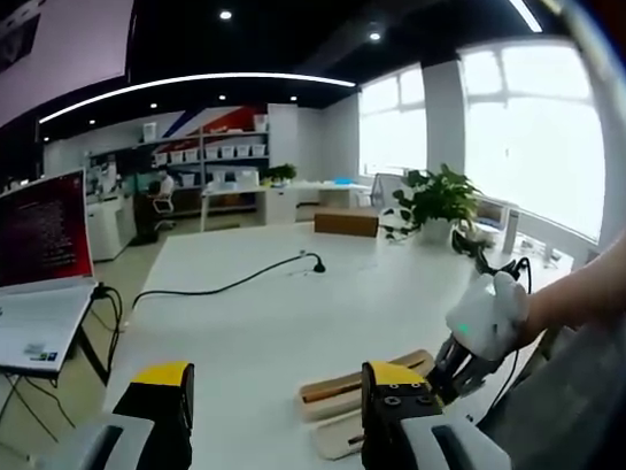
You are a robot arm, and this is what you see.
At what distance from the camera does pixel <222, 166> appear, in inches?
203.8 inches.

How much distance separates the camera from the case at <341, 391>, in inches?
Estimated at 12.0 inches.

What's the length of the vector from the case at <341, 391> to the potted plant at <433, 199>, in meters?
Just about 0.860 meters.

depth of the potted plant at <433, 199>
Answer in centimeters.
Depth: 92.3 centimeters.

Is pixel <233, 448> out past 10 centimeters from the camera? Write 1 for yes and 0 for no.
1

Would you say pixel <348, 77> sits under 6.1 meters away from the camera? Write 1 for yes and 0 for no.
1

